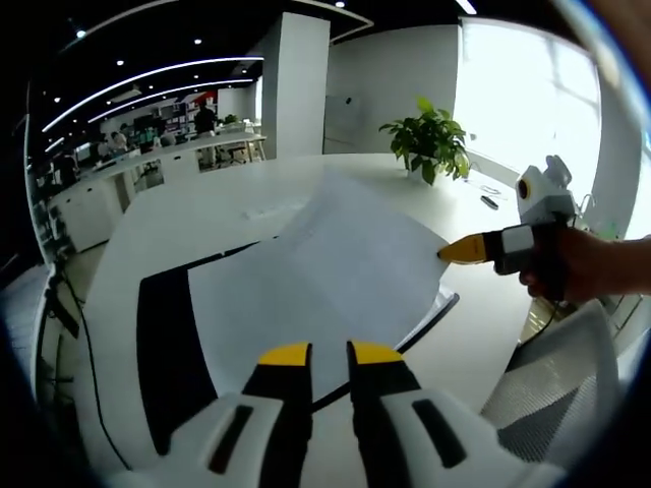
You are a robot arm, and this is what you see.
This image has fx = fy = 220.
Distance from camera to the potted plant located at (432,142): does it exceed 110cm?
Answer:
No.
What is the depth value of pixel (250,209)?
Answer:
About 54cm.
Could you work out the distance between the potted plant located at (432,142) and pixel (450,182)?
Answer:
About 35cm.
What's the distance from my viewpoint to pixel (356,140)?
Answer:
About 309cm.
Camera distance of pixel (450,182)?
Answer:
About 95cm.
Roughly how much farther back than pixel (334,404) is pixel (173,105)?
Answer:
About 278cm.
Give me the difference in range between pixel (305,124) and pixel (187,158), the first being farther.
Answer:
About 91cm.
how far apart pixel (305,124) and pixel (187,158)
Answer:
About 165cm.
